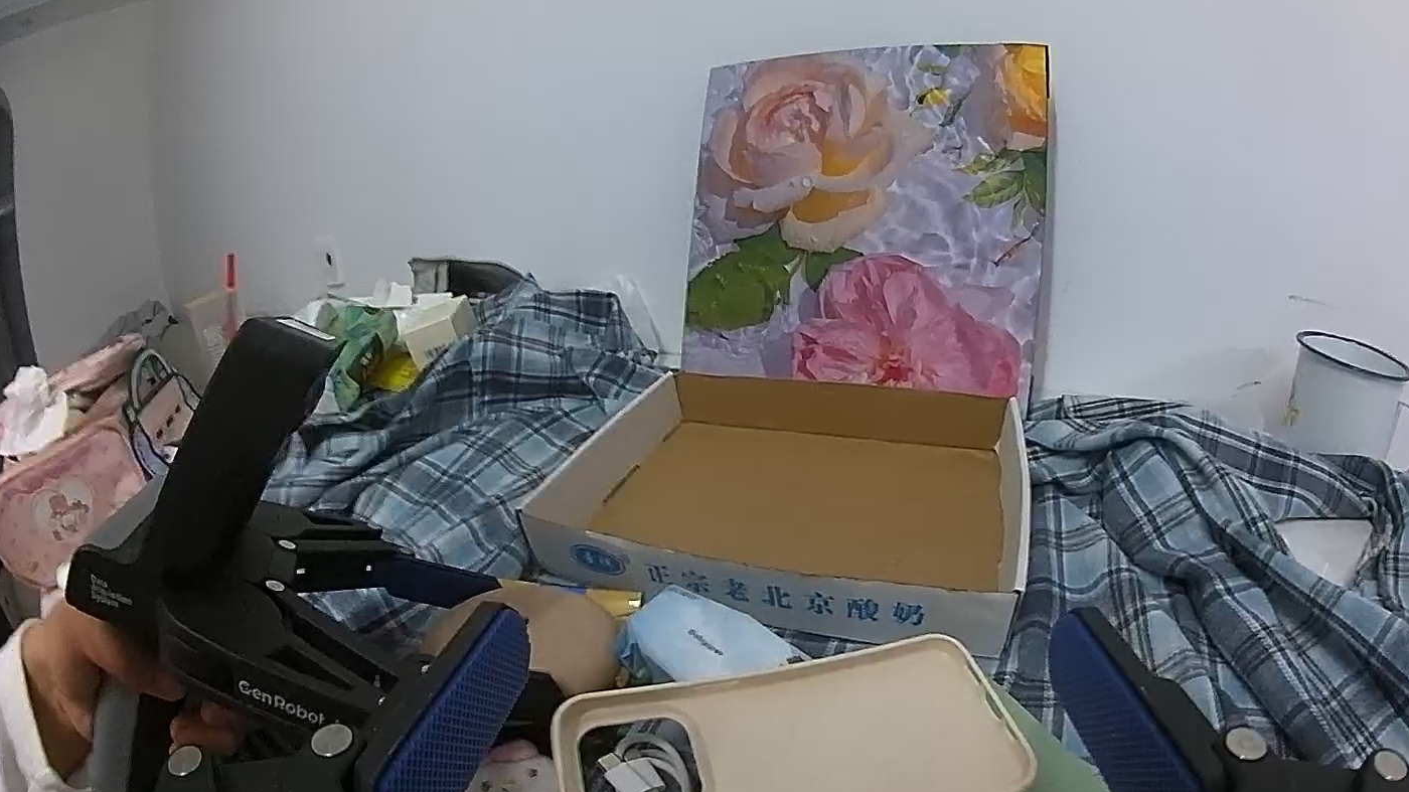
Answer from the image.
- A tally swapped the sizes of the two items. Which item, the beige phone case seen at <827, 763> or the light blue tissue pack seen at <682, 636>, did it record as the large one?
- the light blue tissue pack
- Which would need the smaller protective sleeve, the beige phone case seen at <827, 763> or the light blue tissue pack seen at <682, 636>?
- the light blue tissue pack
